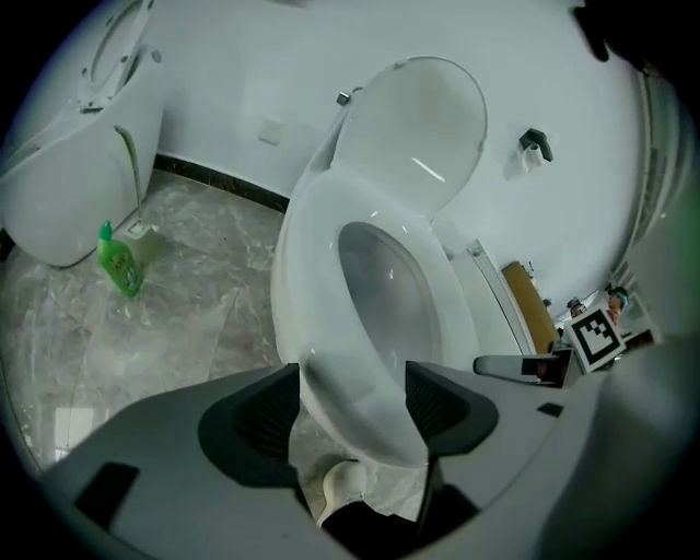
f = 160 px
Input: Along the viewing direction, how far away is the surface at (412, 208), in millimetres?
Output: 405 millimetres
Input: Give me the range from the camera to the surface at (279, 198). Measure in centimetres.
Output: 73 centimetres
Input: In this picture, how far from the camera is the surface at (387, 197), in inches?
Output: 14 inches
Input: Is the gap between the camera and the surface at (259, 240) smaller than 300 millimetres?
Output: nope
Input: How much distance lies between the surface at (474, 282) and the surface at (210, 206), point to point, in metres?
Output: 1.26 metres
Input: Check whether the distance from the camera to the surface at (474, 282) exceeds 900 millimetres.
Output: nope
